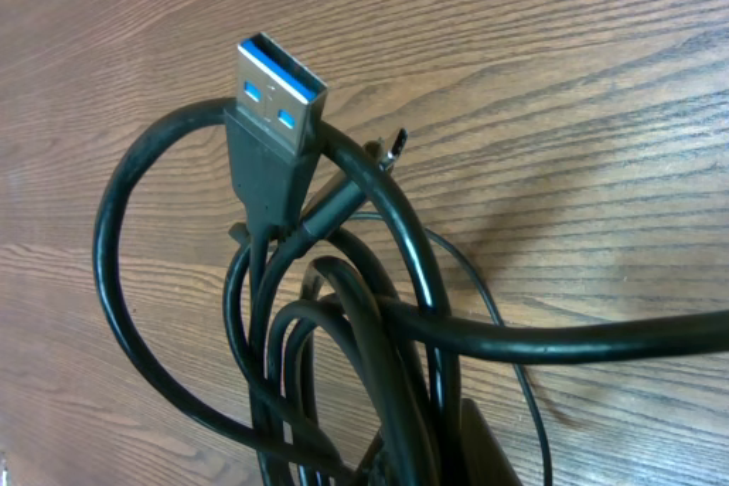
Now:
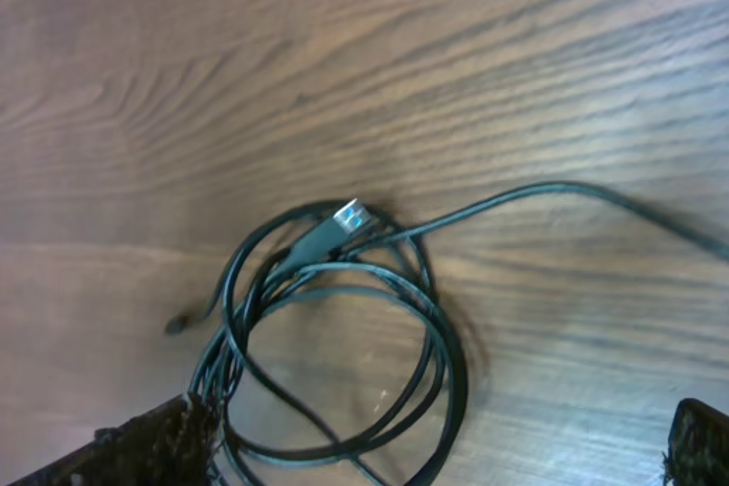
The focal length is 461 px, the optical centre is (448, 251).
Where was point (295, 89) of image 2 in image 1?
[374, 133]
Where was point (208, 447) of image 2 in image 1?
on the gripper
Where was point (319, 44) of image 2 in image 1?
[400, 93]
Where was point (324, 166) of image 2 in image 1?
hidden
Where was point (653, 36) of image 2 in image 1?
out of view
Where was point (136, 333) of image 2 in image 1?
[203, 348]
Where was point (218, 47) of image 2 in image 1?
hidden
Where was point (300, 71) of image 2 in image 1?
[381, 116]
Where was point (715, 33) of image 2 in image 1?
out of view
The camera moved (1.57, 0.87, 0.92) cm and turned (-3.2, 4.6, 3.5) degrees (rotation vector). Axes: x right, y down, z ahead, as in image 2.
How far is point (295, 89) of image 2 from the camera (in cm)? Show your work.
Match in image 1: (374, 133)
Lens distortion: small
Without the rotation = (374, 133) rotated by (3.2, -4.6, -3.5) degrees = (326, 109)
Disparity in x = 326 - 295 = 31 px
Pixels from centre = 326 - 448 = -122 px
Depth = (focal length * move right - pixels from centre * move ahead) / disparity = (461 * 1.57 - (-122) * 0.92) / 31 = (723.77 - (-112.24)) / 31 = 836.01 / 31 = 27.0 cm
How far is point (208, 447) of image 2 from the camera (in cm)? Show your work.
Match in image 1: it moves with the camera, so can't triangulate
Estimated depth ≈ 9.1 cm
